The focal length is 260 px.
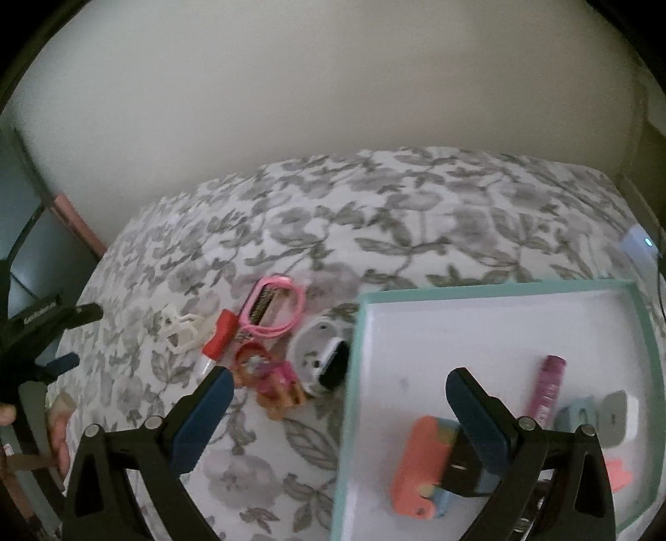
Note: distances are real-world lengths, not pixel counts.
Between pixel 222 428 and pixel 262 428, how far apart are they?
0.04 meters

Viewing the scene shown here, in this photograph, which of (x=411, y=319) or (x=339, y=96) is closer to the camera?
(x=411, y=319)

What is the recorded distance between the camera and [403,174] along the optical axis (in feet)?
1.07

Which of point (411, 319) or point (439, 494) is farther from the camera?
point (411, 319)

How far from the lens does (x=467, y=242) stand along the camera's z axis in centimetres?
23.4

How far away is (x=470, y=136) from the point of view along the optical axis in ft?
1.14

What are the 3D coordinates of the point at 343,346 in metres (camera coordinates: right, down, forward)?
(0.004, 0.039, 0.187)

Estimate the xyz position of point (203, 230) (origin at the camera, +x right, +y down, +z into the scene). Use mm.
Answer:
(-232, -108, 391)

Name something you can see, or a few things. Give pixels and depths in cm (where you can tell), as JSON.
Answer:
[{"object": "red-capped tube", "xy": [219, 335], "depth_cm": 23.0}, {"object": "pale wall", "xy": [291, 83], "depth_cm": 34.3}, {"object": "purple tube", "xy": [550, 385]}, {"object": "white round case", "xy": [321, 360], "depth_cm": 17.6}, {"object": "orange-pink toy", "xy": [271, 377], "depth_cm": 16.8}, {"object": "pink ring holder", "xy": [273, 312]}]

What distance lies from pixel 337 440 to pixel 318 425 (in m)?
0.02

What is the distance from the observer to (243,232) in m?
0.34

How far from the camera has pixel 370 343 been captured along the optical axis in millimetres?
202

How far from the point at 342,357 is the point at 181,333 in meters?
0.20

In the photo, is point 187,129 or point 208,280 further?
point 187,129

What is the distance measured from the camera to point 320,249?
0.917 ft

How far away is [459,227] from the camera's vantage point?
24.5 cm

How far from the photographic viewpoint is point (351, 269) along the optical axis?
0.835 feet

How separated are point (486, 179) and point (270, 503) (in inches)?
17.17
